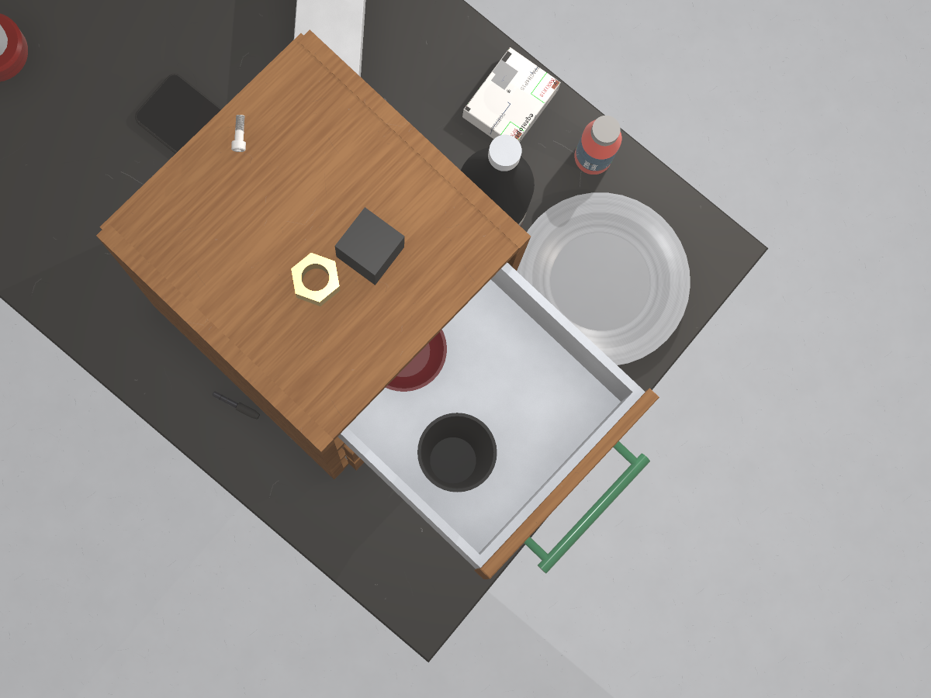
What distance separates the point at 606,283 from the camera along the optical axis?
1.669 meters

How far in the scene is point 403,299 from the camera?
1.319 meters

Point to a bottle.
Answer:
[598, 145]

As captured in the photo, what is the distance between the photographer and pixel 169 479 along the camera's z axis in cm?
247.1

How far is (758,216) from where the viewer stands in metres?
2.596

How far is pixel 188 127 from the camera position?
1668mm

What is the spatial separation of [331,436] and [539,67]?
1.908 feet

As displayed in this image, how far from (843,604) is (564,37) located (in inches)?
42.60

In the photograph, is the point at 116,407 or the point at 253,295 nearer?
the point at 253,295

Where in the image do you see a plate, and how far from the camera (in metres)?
(610, 271), 1.672 metres

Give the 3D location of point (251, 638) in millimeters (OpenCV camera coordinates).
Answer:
(-348, 471, 2438)

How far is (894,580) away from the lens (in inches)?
98.75

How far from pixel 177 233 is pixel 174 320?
212 mm

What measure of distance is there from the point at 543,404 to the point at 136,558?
123.5 centimetres

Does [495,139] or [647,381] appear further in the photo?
[647,381]

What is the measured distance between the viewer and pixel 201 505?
246.8 cm

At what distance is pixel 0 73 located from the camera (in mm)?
1647

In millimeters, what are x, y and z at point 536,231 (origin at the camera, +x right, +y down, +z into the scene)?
(79, -130, 1661)
